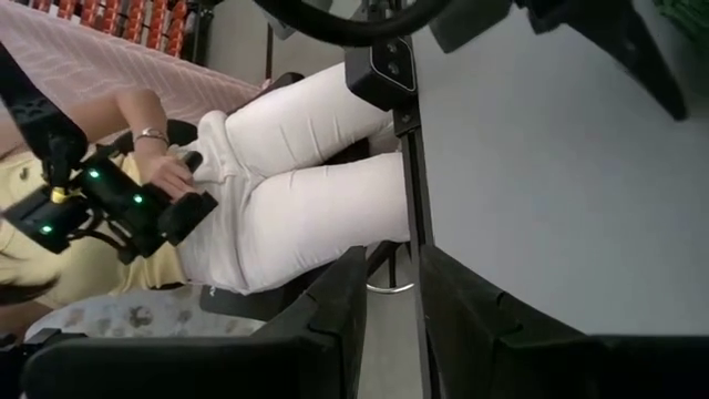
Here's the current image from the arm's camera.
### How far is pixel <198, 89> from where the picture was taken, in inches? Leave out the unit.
68.7

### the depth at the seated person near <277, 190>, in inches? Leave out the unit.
25.4

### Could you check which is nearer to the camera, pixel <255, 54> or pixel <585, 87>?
pixel <585, 87>

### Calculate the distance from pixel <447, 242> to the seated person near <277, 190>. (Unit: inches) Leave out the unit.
18.8

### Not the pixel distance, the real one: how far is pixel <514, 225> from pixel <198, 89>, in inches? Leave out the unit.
73.6

